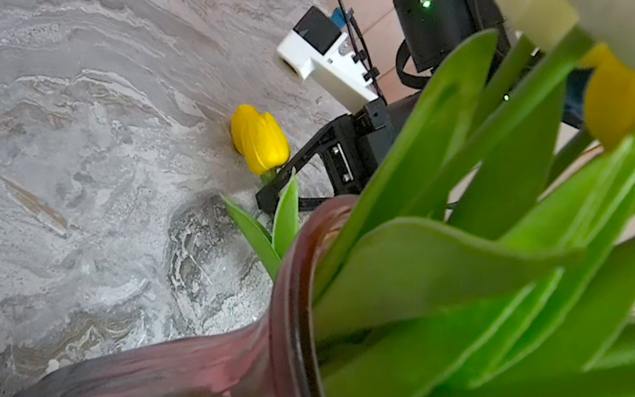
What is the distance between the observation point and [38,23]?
363 mm

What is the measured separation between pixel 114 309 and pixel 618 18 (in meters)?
0.30

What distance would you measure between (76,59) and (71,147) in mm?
76

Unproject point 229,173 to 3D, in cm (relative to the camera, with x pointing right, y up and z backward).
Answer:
(-8.2, 2.1, -46.1)

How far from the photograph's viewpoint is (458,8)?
0.39m

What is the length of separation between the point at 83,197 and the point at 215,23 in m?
0.28

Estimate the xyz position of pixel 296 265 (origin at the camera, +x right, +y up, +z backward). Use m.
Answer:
(-0.006, -0.014, -0.118)

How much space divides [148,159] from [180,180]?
0.102 ft

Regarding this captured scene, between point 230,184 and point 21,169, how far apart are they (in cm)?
18.3

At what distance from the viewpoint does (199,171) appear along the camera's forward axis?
1.410 feet

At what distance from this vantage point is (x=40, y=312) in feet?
0.92

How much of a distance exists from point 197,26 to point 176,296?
0.914 feet

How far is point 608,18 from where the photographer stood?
0.288 feet

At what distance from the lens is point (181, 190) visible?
405mm

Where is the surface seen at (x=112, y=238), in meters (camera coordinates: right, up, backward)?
(-0.139, -0.026, -0.336)

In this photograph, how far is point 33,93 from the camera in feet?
1.10

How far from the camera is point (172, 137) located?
42.3 centimetres

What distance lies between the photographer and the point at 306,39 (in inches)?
15.14
